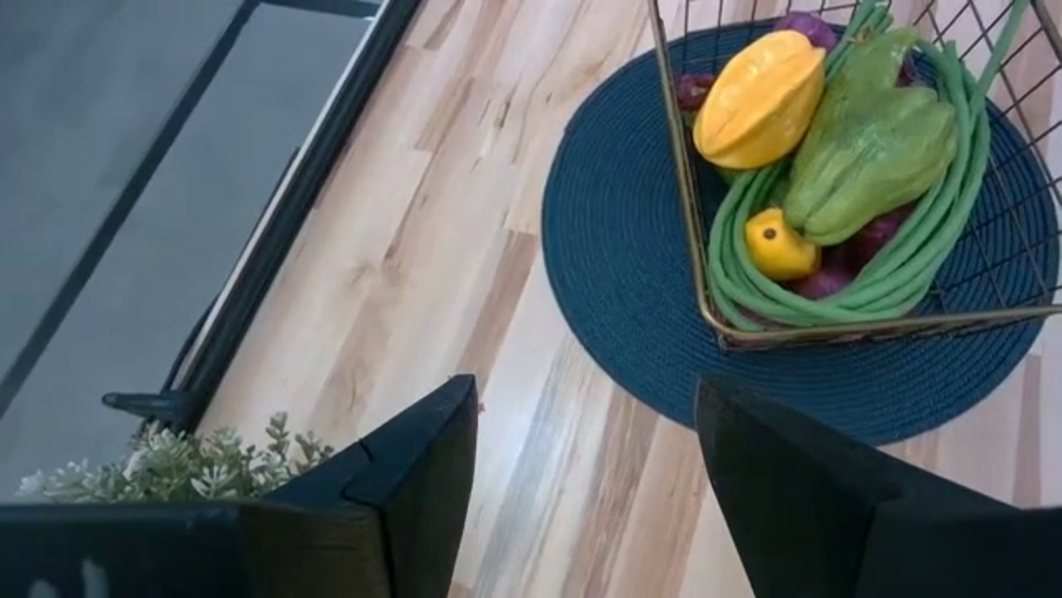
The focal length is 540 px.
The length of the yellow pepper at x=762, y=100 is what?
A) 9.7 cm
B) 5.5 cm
A
